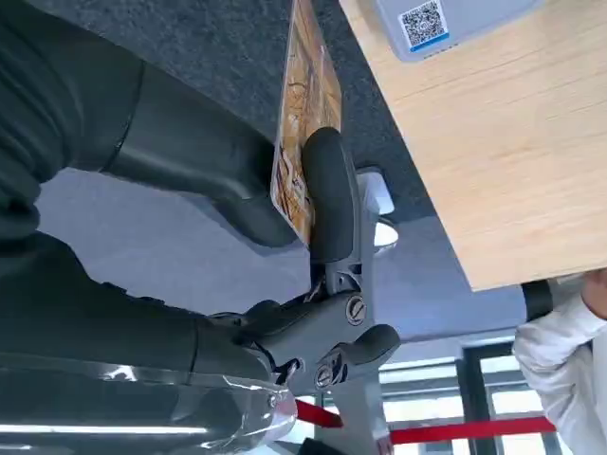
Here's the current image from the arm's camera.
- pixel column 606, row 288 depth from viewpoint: 734 mm
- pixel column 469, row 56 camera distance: 275 mm
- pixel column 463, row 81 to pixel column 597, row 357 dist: 848 mm
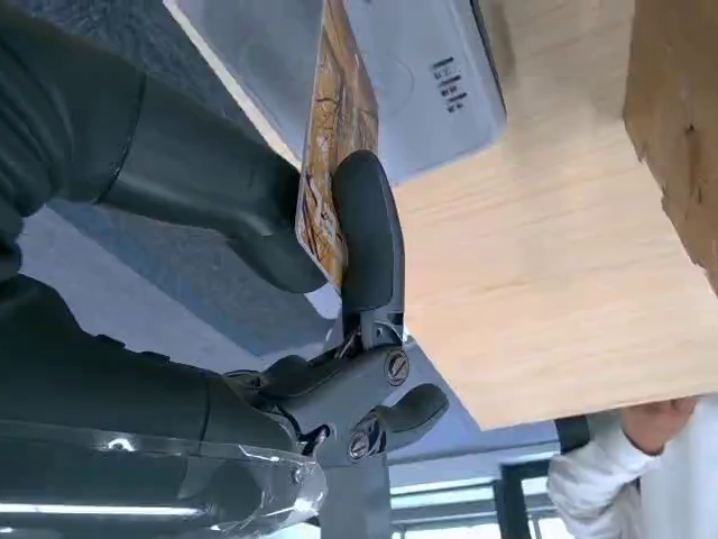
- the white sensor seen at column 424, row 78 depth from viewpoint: 182 mm
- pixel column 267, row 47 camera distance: 171 mm
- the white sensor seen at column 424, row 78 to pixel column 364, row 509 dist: 1177 mm
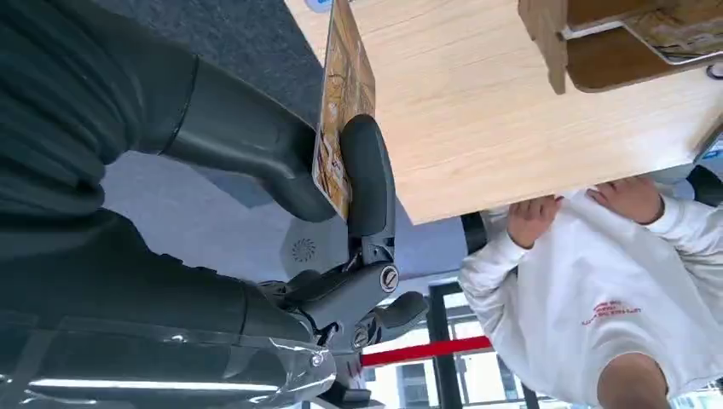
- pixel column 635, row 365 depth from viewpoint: 807 mm
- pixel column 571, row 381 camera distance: 896 mm
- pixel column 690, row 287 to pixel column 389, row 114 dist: 901 mm
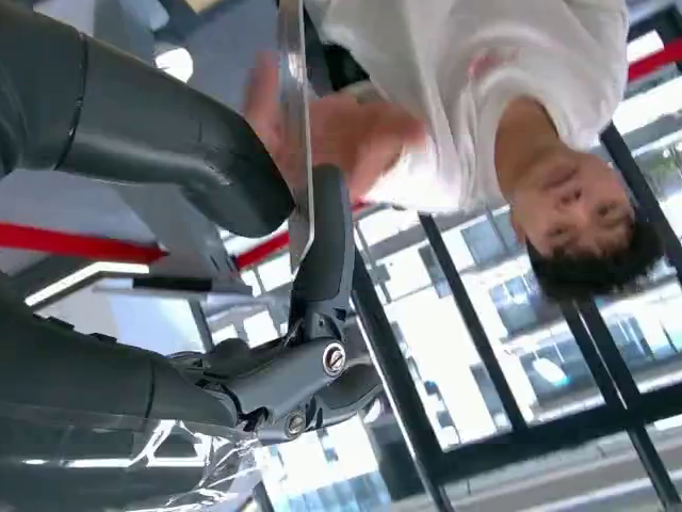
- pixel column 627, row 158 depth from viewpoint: 3258 mm
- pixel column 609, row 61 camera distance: 935 mm
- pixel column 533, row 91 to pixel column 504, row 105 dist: 60 mm
